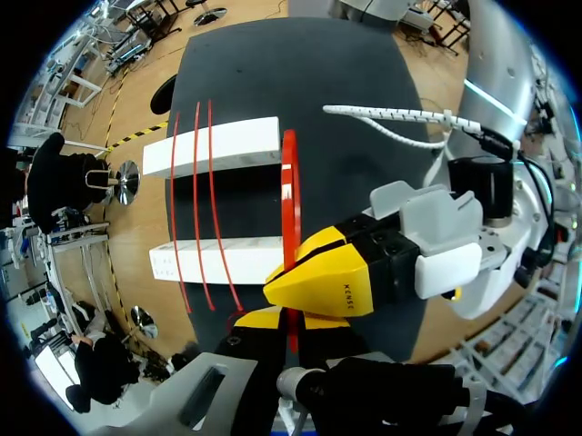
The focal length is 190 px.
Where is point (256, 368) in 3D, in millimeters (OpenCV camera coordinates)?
(-12, 46, 48)

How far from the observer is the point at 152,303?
1.26 m

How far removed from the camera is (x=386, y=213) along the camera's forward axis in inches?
3.91

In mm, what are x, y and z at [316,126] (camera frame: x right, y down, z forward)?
(48, -219, 388)

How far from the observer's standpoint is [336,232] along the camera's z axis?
100 mm

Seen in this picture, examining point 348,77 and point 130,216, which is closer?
point 348,77

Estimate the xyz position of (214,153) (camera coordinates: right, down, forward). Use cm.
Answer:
(-13.5, -11.8, 28.6)

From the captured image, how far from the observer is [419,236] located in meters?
0.07

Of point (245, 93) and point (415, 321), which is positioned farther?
point (415, 321)

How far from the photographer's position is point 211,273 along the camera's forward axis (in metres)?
0.31

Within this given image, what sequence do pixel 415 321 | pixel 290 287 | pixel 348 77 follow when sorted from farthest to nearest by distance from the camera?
pixel 415 321 → pixel 348 77 → pixel 290 287

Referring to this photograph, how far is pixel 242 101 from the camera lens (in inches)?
14.82

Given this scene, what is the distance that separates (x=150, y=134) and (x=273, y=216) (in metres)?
1.51

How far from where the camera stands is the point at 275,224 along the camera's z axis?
41.1cm

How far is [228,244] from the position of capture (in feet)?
1.14

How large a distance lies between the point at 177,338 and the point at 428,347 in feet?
8.24

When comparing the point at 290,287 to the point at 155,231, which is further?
the point at 155,231

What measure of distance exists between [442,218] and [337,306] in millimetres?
58

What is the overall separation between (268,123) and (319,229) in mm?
239

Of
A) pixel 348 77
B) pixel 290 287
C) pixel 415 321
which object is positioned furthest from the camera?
pixel 415 321

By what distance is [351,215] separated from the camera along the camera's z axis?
16.31 inches

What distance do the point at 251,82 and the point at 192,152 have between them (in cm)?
25.2

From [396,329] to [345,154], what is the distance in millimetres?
504
